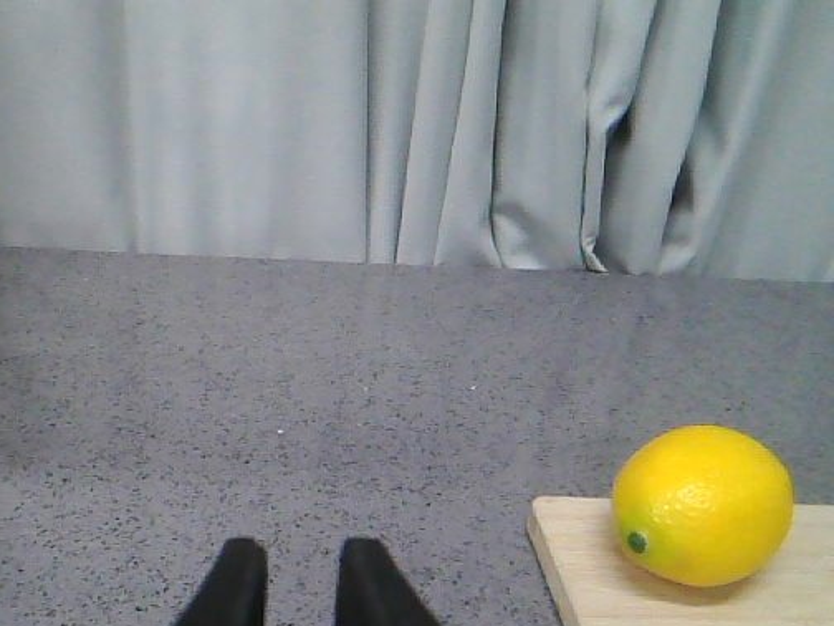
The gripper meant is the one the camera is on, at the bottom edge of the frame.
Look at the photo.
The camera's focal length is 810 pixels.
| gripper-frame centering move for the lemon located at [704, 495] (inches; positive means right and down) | [6.5, 3.8] |
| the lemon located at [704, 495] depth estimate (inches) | 13.2 |
